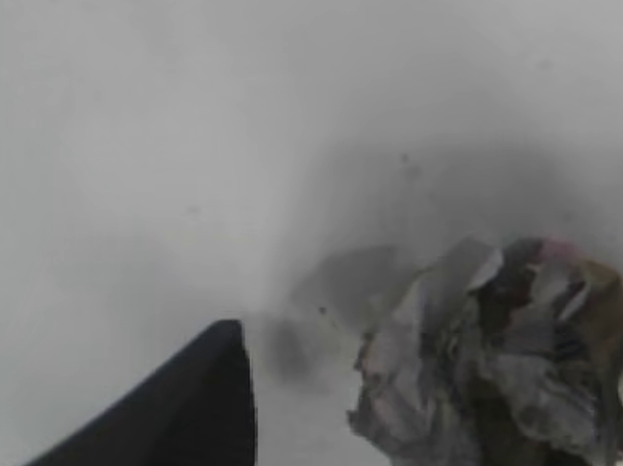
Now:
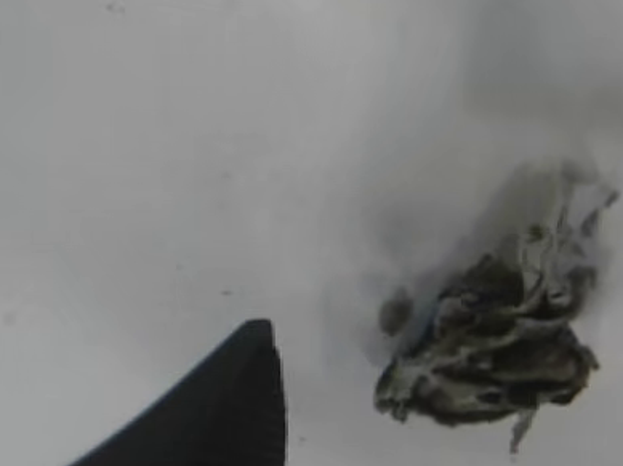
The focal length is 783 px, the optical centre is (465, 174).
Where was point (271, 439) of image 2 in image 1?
on the gripper
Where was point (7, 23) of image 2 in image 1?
out of view
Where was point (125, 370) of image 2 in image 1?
out of view
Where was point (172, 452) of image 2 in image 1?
on the gripper
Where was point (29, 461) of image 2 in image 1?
out of view
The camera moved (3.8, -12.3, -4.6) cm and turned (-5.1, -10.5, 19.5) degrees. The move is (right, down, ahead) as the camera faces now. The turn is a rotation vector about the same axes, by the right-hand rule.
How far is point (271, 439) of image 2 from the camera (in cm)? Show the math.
In image 1: it moves with the camera, so can't triangulate
Depth ≈ 11.0 cm
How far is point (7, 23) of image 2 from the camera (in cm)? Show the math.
In image 1: out of view, so can't triangulate
Depth ≈ 12.3 cm
